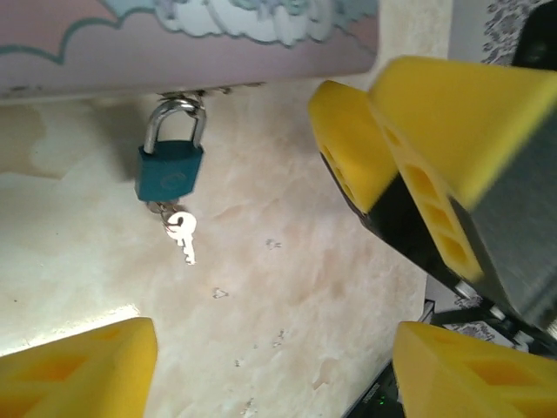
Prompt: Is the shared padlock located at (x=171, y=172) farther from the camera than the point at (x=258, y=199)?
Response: No.

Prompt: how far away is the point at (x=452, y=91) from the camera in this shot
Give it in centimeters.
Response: 7.9 cm.

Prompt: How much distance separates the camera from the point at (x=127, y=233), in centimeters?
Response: 14.8 cm.

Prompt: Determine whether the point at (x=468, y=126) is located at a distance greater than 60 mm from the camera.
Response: Yes.

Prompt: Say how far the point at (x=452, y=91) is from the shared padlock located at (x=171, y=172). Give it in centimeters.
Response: 9.9 cm.

